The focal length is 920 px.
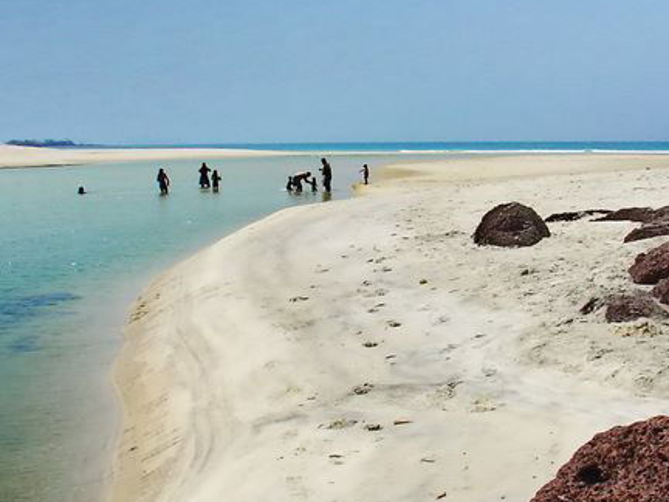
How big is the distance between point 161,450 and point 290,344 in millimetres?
2417

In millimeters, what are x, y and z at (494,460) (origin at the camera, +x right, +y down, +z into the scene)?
(1100, 1441, 6214)

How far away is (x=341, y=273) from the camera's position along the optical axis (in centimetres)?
1526

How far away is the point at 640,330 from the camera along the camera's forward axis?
8548 millimetres

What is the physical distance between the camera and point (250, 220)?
106ft

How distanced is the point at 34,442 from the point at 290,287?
564 centimetres

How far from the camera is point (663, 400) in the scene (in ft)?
22.9

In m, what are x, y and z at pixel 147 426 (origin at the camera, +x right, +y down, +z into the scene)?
(-2.08, 1.97, 10.29)

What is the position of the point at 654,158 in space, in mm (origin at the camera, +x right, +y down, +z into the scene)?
(23549, -6764, 67431)

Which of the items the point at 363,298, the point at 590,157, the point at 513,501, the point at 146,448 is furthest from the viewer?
the point at 590,157

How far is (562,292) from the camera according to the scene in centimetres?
1090

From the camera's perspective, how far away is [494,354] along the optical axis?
9.05 m

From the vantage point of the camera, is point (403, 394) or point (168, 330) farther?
point (168, 330)

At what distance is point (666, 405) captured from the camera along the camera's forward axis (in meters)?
6.84

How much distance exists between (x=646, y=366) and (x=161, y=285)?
12963mm

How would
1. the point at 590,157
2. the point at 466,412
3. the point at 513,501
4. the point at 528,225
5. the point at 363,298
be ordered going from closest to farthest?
the point at 513,501
the point at 466,412
the point at 363,298
the point at 528,225
the point at 590,157

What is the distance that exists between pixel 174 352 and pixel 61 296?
7.47m

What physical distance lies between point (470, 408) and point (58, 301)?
13.3 meters

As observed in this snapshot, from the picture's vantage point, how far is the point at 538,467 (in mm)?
5924

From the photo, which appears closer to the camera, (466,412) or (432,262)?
(466,412)

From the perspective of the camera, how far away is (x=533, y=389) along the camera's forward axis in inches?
306

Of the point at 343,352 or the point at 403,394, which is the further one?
the point at 343,352

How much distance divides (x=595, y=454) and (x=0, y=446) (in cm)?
753
